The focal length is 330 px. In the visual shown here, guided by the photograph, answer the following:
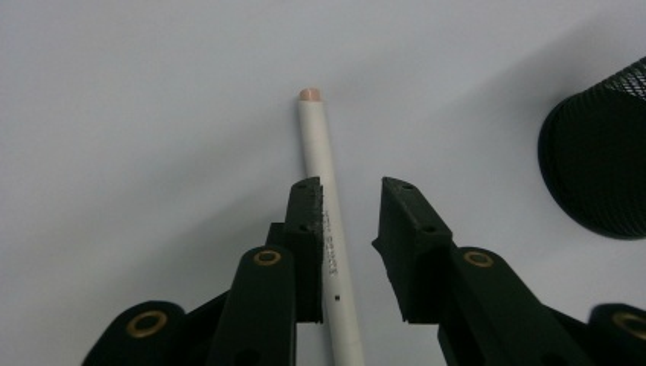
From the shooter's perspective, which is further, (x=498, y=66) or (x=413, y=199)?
(x=498, y=66)

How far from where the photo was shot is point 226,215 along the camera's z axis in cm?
16.1

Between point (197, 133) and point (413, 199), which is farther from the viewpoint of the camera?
point (197, 133)

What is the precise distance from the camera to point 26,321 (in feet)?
0.480

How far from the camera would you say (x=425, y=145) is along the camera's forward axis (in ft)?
0.575

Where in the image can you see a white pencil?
[326, 229]

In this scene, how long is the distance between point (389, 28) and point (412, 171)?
0.085 meters

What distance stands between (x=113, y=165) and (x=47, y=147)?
34mm

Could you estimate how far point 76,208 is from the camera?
0.157 metres

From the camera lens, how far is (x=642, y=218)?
16.6 centimetres

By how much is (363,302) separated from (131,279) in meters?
0.108

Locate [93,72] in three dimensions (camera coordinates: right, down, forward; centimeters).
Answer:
(-12.1, -5.8, 17.3)

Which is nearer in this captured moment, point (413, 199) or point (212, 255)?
point (413, 199)

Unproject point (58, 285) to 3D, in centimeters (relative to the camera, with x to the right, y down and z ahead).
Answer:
(-12.1, 4.7, 15.0)

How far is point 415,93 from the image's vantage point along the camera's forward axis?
18.1 cm

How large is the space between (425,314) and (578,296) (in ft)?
0.440

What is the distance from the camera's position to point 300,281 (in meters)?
0.078

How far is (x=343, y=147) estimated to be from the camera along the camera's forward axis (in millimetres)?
172
